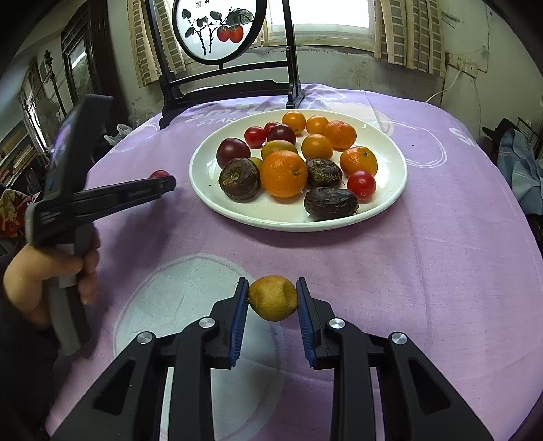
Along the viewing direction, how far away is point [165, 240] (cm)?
20.1 cm.
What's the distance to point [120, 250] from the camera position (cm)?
20.1 cm.
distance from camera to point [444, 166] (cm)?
22.0 cm.
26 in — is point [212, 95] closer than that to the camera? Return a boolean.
True
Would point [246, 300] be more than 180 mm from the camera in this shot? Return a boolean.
False
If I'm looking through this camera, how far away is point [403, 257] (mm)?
157 mm.
